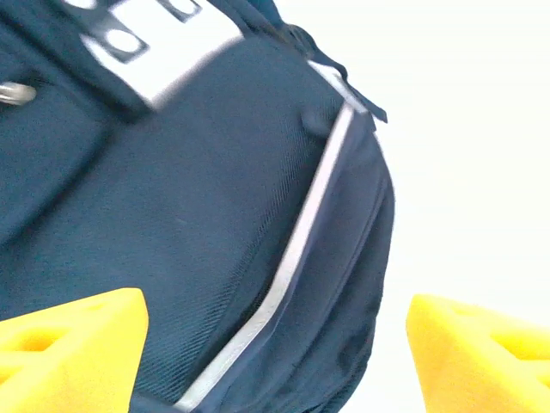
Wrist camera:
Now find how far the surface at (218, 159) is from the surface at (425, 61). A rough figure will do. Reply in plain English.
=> distance from the surface at (425, 61) to the surface at (218, 159) is roughly 47 cm
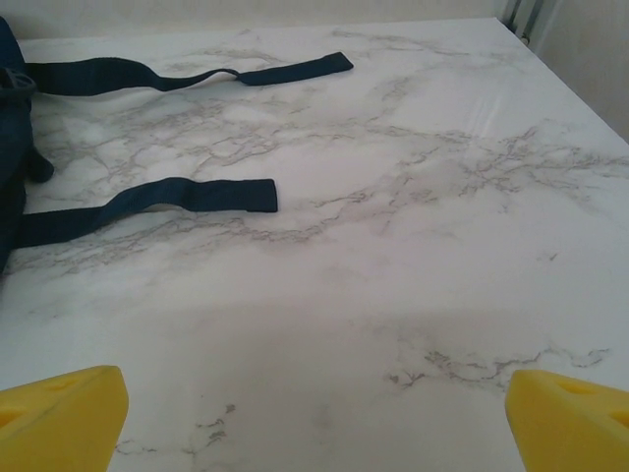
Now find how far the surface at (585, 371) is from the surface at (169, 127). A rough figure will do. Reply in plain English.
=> distance from the surface at (169, 127) to the surface at (585, 371) is roughly 27 cm
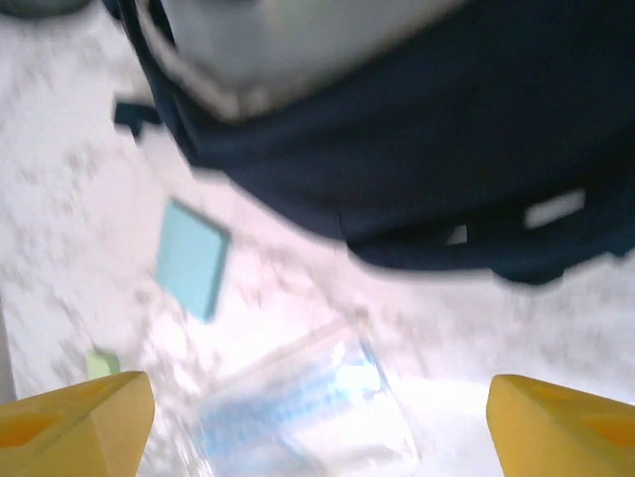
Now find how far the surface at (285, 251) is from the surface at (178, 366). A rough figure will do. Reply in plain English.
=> distance from the surface at (178, 366) to the surface at (285, 251) is roughly 17 cm
